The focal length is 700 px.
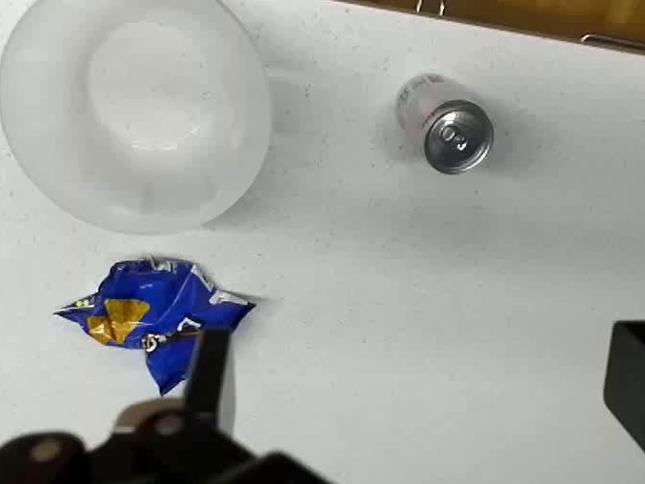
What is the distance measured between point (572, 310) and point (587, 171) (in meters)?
0.151

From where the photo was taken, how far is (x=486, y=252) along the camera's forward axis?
2.270 feet

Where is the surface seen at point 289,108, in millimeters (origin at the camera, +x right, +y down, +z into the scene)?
(-29, -115, 611)

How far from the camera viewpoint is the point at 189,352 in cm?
65.7

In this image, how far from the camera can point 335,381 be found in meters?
0.741

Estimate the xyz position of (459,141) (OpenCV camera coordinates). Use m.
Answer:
(0.101, -0.074, 0.531)

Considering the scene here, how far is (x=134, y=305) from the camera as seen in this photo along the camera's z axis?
24.84 inches

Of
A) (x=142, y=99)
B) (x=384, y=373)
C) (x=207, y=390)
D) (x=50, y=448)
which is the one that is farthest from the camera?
(x=384, y=373)

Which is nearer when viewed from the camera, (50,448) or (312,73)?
(50,448)

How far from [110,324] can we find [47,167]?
16.6cm

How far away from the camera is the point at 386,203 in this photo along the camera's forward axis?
0.660 meters

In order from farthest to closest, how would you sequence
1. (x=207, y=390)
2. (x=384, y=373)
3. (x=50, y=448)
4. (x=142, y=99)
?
1. (x=384, y=373)
2. (x=142, y=99)
3. (x=207, y=390)
4. (x=50, y=448)

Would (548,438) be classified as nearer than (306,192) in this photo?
No

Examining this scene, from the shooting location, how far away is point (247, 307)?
0.676 metres

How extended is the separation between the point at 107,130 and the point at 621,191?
1.558 ft

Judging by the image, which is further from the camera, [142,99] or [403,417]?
[403,417]

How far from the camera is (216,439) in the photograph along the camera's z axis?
110mm

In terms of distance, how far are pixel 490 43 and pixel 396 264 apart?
0.217 m

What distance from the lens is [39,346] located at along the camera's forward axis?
68.5cm

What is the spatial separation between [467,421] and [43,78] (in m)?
0.557

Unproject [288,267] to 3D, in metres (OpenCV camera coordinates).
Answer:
(-0.034, 0.025, 0.678)

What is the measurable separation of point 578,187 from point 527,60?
0.441ft

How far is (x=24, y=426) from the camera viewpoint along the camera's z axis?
726 mm
